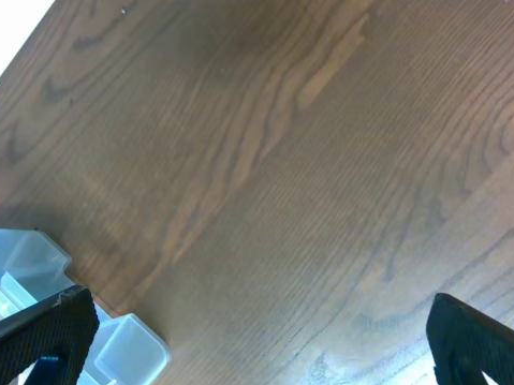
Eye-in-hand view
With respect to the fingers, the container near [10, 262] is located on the left.
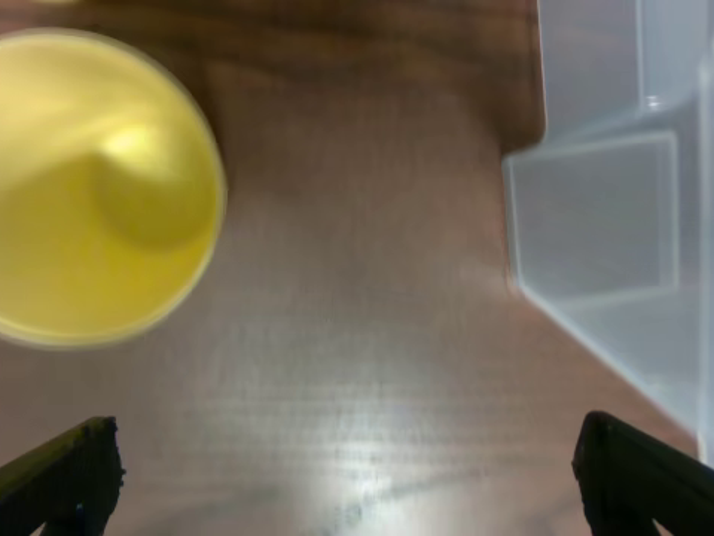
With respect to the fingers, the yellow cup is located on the left.
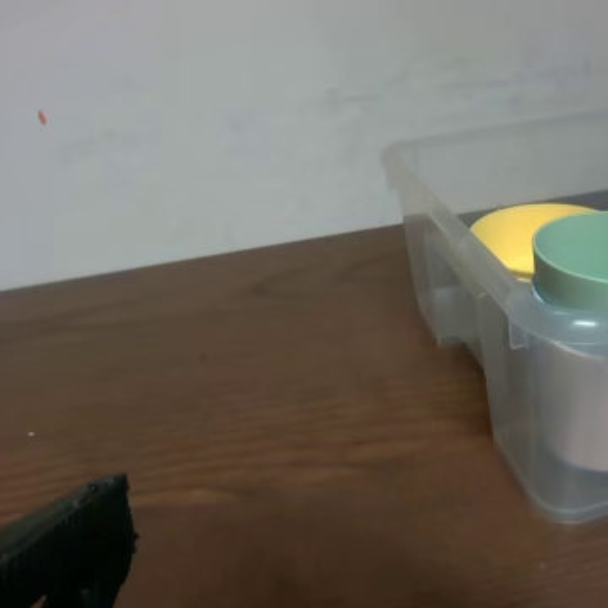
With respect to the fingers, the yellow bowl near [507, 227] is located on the right.
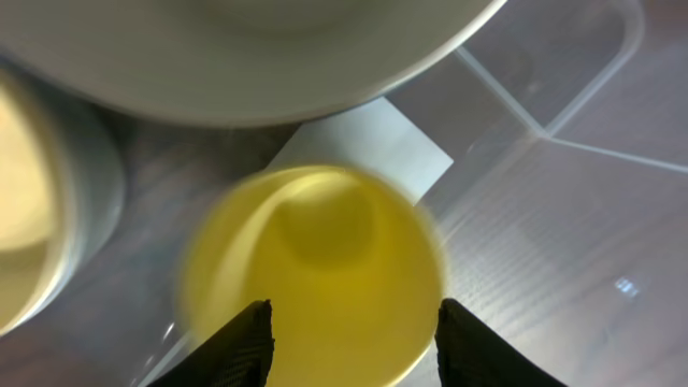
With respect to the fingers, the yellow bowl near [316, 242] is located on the left.
